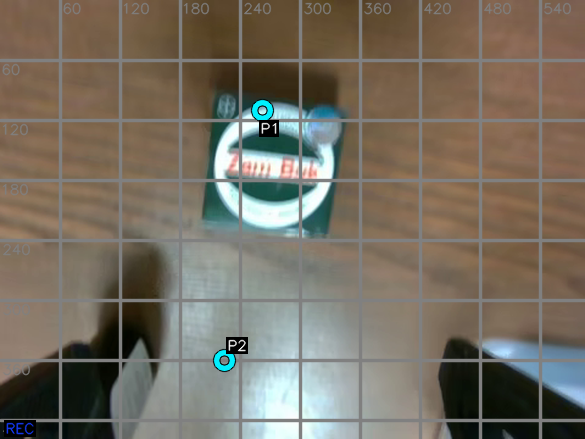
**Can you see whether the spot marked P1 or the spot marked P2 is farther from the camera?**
The spot marked P2, by depth.

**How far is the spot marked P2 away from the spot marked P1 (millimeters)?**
About 149 millimeters apart.

